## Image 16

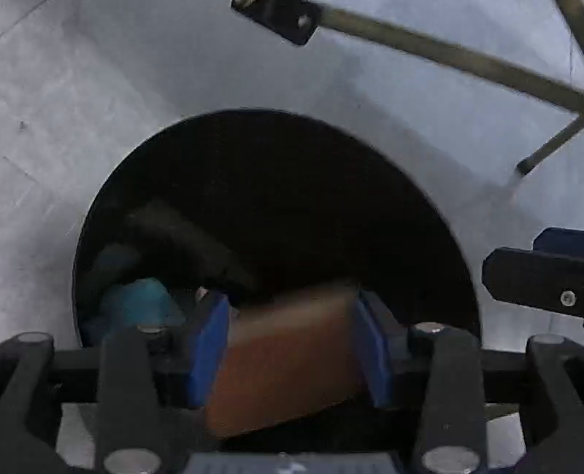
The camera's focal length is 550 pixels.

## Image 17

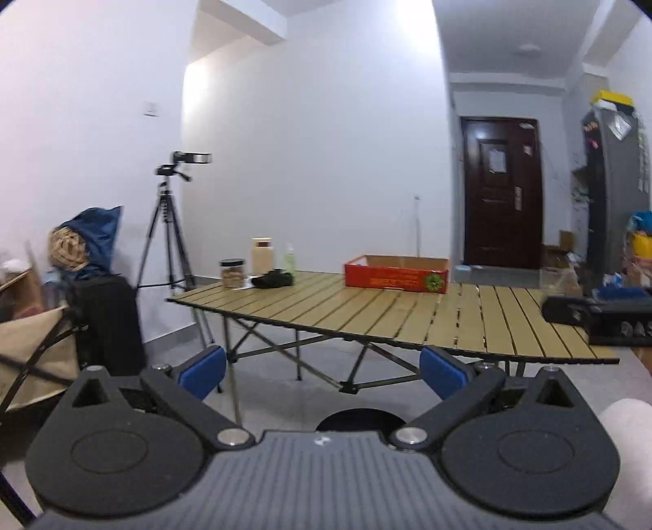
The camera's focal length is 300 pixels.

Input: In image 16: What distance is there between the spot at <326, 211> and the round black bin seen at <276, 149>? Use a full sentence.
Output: The straight-line distance between the spot at <326, 211> and the round black bin seen at <276, 149> is 6.2 cm.
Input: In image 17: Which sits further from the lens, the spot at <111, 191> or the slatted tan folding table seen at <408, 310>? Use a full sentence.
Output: Of the slatted tan folding table seen at <408, 310> and the spot at <111, 191>, the more remote from the camera is the spot at <111, 191>.
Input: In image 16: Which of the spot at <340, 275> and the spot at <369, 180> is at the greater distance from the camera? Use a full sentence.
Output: Looking at the spot at <340, 275> and the spot at <369, 180>, the one further back is the spot at <340, 275>.
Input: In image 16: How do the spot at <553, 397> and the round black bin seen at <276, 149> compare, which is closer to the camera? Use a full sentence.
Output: Weighing the spot at <553, 397> against the round black bin seen at <276, 149> for camera distance, the nearer is the spot at <553, 397>.
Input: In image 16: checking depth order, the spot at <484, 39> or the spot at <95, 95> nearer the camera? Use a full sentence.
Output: Measured from the camera, the closer of the spot at <484, 39> and the spot at <95, 95> is the spot at <95, 95>.
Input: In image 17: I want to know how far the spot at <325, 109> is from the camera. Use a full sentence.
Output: Seen from the camera, the spot at <325, 109> lies at a depth of 222.2 cm.
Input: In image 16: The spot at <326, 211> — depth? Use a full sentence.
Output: From the look of it, the spot at <326, 211> is 36.1 cm from the camera.
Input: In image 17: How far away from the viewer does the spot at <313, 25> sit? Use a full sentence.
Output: The z-distance from the camera to the spot at <313, 25> is 210.6 cm.
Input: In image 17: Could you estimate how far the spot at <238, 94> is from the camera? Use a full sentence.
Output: The distance between the lens and the spot at <238, 94> is 261.8 cm.
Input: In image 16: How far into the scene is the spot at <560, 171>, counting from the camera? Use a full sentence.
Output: The distance between the lens and the spot at <560, 171> is 87.7 cm.
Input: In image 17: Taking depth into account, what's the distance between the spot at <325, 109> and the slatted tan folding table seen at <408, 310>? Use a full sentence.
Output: The distance from the spot at <325, 109> to the slatted tan folding table seen at <408, 310> is 207.5 cm.
